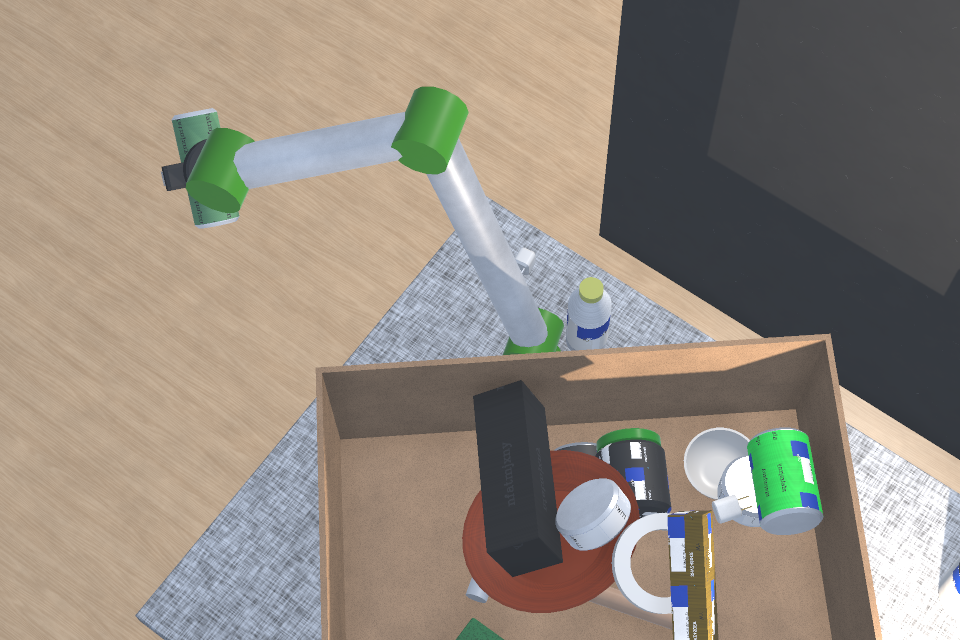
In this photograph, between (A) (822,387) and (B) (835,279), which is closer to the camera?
(A) (822,387)

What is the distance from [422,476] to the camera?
2041mm

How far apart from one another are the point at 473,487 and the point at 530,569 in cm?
21.4

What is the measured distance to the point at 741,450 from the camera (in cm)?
203.4

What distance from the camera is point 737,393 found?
79.04 inches

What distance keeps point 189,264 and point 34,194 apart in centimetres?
33.5

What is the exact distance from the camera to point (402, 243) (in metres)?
2.94

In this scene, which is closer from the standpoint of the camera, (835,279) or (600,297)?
(600,297)

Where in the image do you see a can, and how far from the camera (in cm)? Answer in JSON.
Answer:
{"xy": [593, 514], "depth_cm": 181.9}

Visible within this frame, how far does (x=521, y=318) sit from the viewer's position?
192.3 centimetres

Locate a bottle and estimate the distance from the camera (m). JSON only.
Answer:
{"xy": [588, 316], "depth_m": 2.007}

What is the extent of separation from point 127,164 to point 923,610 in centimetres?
172.7

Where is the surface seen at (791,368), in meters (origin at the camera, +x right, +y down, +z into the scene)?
(0.376, 0.059, 1.945)

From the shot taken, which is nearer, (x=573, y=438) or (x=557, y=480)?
(x=557, y=480)

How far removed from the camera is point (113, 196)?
299.2cm

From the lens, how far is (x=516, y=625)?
6.423ft

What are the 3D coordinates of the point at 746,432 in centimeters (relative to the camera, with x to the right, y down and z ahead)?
(34.0, 14.4, 205.8)

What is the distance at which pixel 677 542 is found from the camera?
5.622 ft

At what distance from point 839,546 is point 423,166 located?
67.5 cm
